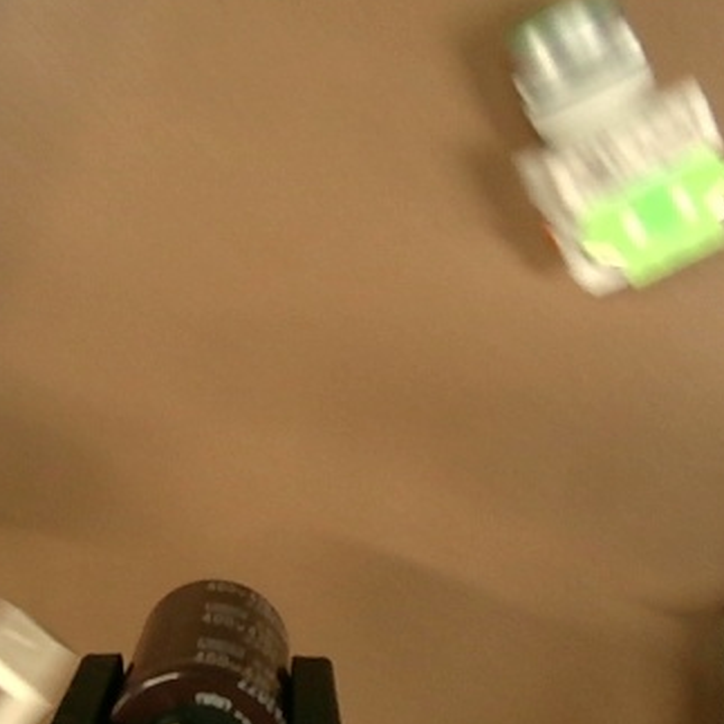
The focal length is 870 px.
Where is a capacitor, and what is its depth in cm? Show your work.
Position in the image: (207, 698)
Endpoints: (110, 711), (285, 711)
Size in the image = 285 - 110 = 175 px
Real size ≈ 2.8 cm
Depth = focal length × real size / size in the image = 870 × 2.8 / 175 = 13.9 cm
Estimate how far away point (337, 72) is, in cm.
21.8
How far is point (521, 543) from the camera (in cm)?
25.0
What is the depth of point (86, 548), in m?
0.254
